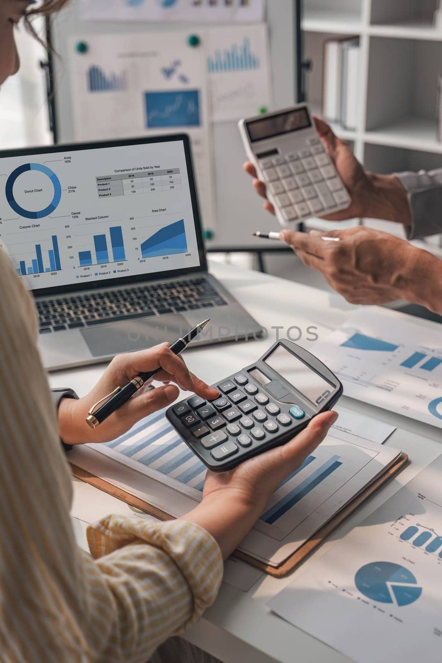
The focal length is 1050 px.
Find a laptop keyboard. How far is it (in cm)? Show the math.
Location: (126, 303)
Endpoints: (38, 317), (218, 293)
Span in the image = √((218 - 38)² + (317 - 293)²) = 182 px
Physical span ≈ 22.9 cm
Distance = focal length × physical span / span in the image = 1050 × 22.9 / 182 = 132.1 cm
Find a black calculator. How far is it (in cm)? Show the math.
Location: (257, 407)
Endpoints: (185, 443), (329, 369)
Span in the image = √((329 - 185)² + (443 - 369)²) = 162 px
Physical span ≈ 15.7 cm
Distance = focal length × physical span / span in the image = 1050 × 15.7 / 162 = 101.8 cm
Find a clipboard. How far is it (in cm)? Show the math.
Location: (236, 553)
Endpoints: (72, 471), (342, 522)
Span in the image = √((342 - 72)² + (522 - 471)²) = 275 px
Physical span ≈ 25.3 cm
Distance = focal length × physical span / span in the image = 1050 × 25.3 / 275 = 96.6 cm
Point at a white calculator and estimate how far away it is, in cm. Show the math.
Location: (293, 164)
Endpoints: (263, 115), (322, 215)
Span in the image = √((322 - 263)² + (215 - 115)²) = 116 px
Physical span ≈ 15.8 cm
Distance = focal length × physical span / span in the image = 1050 × 15.8 / 116 = 143.0 cm
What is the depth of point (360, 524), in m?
0.951
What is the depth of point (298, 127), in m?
1.449
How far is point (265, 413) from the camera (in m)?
1.009
